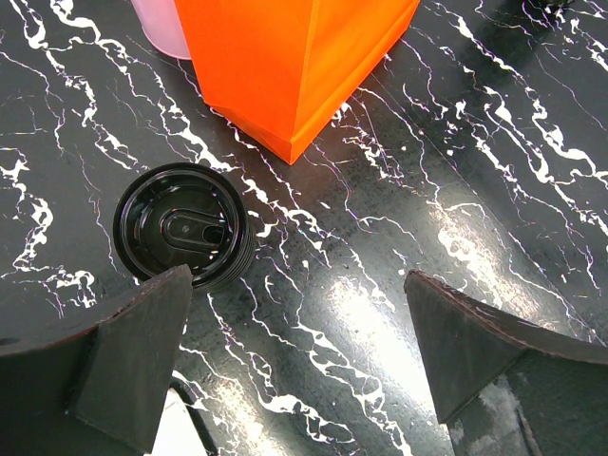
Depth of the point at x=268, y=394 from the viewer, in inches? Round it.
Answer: 12 in
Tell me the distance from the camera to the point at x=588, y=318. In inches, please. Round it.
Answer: 14 in
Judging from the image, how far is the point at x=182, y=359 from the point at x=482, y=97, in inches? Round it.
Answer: 16 in
